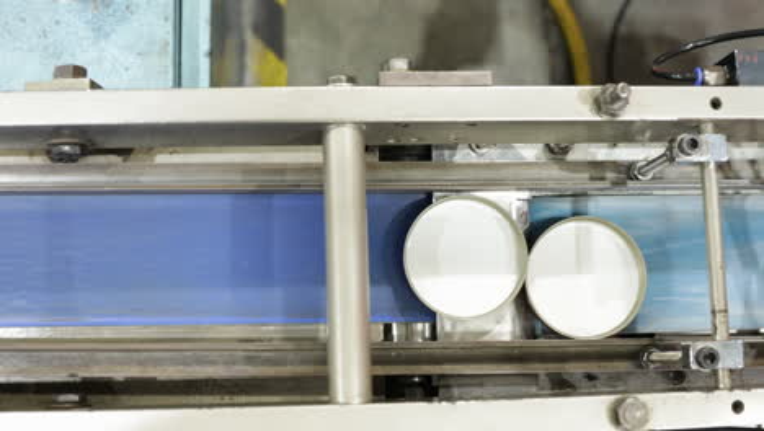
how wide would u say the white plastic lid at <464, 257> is approximately 94 mm
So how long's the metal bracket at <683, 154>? approximately 68 mm
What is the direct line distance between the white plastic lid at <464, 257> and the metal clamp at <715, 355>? approximately 190 mm
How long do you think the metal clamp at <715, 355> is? approximately 36 mm
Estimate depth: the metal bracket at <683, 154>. approximately 544 mm
